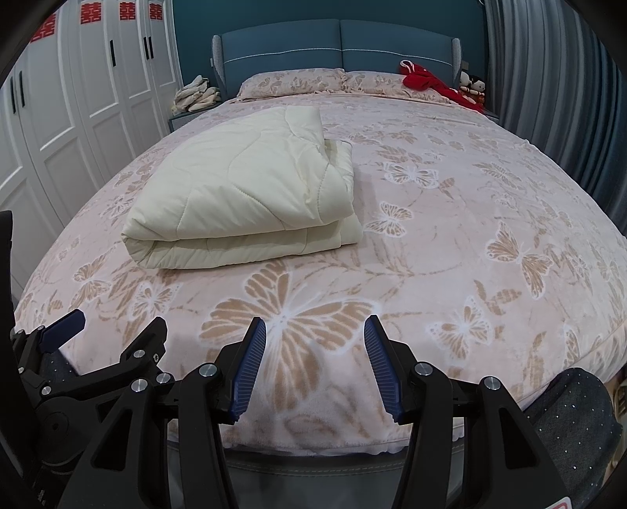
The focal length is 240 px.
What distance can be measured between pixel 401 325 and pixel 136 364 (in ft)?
0.64

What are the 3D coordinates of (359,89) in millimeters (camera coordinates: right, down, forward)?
(261, -1042, 1172)

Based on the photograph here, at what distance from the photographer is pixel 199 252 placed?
0.23 metres

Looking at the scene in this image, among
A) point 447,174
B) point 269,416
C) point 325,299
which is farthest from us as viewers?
point 447,174

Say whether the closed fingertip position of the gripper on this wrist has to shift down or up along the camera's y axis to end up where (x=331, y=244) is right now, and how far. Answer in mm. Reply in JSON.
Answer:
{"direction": "up", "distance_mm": 57}

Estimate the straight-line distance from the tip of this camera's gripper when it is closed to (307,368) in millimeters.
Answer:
67

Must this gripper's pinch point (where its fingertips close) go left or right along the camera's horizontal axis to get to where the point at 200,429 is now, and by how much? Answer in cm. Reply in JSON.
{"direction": "left", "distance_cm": 3.2}

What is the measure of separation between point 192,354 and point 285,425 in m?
0.10

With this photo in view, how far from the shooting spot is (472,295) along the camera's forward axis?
0.21 meters

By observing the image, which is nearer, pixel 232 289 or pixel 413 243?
pixel 232 289

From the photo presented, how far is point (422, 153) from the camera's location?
1.553 feet

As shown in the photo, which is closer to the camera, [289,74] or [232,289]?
[232,289]

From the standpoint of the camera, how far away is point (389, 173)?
0.40m

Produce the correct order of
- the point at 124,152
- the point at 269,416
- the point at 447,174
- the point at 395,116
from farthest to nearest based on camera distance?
the point at 124,152, the point at 395,116, the point at 447,174, the point at 269,416

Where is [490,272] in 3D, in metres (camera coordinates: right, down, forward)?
(0.202, 0.010, 0.229)

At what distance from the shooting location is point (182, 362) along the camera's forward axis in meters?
0.18

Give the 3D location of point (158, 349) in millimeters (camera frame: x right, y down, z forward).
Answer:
(-93, 51, 115)

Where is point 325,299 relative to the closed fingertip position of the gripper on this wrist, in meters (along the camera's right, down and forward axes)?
(0.008, -0.004, 0.091)

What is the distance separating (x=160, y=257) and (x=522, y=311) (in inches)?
15.56

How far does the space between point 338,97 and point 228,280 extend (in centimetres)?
126.4

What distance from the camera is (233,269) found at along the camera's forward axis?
251 mm

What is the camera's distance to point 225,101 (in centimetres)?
150.3

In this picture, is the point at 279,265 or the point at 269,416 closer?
the point at 269,416

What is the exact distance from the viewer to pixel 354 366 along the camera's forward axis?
0.580 ft

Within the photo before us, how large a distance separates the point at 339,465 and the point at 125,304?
0.909 ft

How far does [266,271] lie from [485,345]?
228mm

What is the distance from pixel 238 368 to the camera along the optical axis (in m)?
0.08
